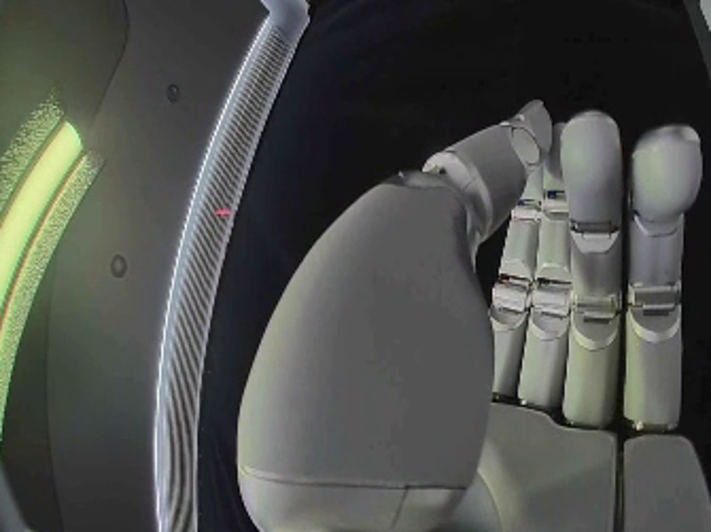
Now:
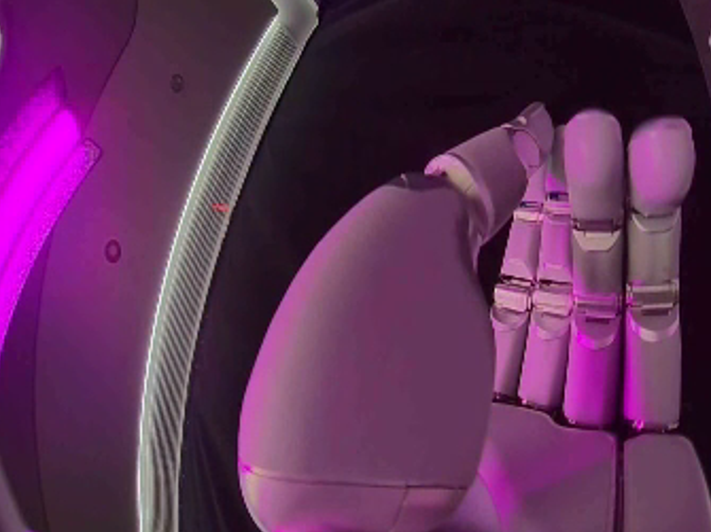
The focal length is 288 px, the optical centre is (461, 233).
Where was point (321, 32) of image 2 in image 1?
[313, 30]
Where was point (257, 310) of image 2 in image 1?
[265, 310]
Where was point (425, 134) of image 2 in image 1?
[424, 126]
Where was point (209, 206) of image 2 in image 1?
[211, 211]
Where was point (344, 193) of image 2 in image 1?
[347, 186]
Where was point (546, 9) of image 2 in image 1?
out of view
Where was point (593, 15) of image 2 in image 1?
out of view
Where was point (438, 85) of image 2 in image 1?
[434, 71]
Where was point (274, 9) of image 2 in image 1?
[265, 11]
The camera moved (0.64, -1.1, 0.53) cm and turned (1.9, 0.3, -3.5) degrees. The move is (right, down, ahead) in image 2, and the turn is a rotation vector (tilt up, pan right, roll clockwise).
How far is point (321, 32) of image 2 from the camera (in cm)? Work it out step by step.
In image 1: (313, 30)
Lens distortion: too large to triangulate
Depth by eye ≈ 130.6 cm
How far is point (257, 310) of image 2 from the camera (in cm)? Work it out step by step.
In image 1: (265, 310)
Lens distortion: too large to triangulate
Depth by eye ≈ 85.5 cm
